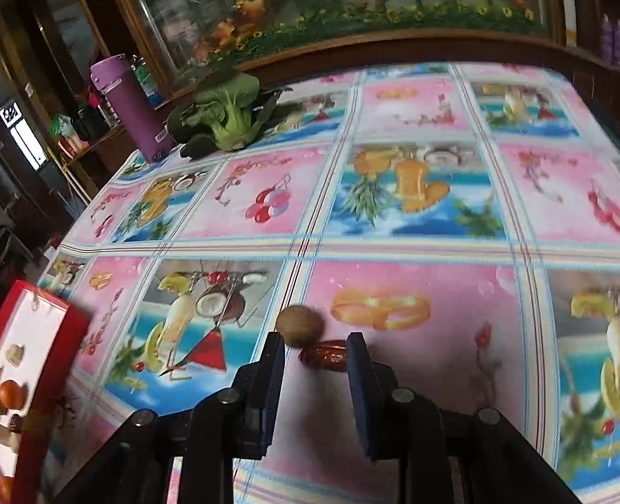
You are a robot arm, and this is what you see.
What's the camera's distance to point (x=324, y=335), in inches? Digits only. 5.7
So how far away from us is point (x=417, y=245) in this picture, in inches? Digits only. 6.5
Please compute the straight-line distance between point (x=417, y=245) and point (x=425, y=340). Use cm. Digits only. 6.0
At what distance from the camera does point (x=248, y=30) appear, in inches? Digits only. 35.8
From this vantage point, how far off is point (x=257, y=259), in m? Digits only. 0.195
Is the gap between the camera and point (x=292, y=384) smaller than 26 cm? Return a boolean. True
